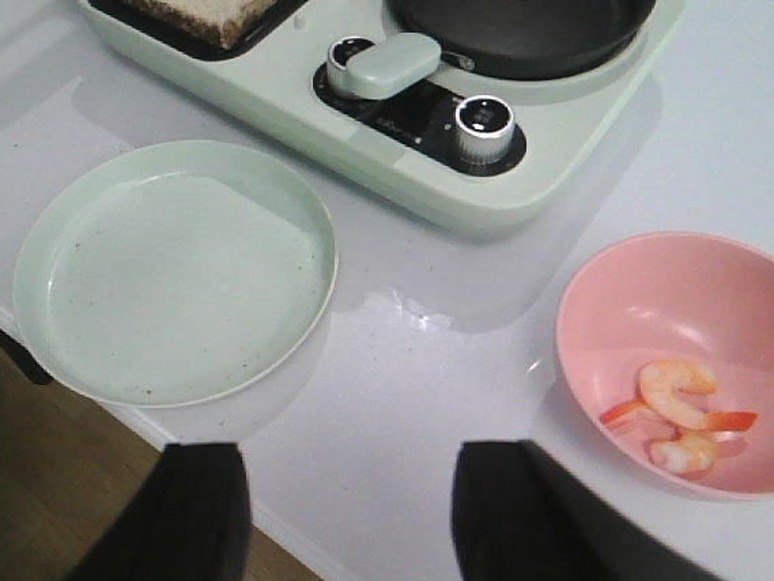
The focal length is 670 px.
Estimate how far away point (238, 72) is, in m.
0.413
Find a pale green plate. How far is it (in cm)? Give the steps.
Position in the image: (177, 272)
Edge pixels: (15, 274), (335, 274)
Size in the image = 335 − 15 = 320 px
Real size ≈ 18.4 cm
Depth = focal length × real size / size in the image = 670 × 18.4 / 320 = 38.5 cm
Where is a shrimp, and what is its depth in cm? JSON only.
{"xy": [694, 452], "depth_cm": 32.3}
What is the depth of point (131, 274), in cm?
40.5
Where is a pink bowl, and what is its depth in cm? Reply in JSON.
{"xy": [669, 293], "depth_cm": 35.6}
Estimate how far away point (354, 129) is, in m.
0.383
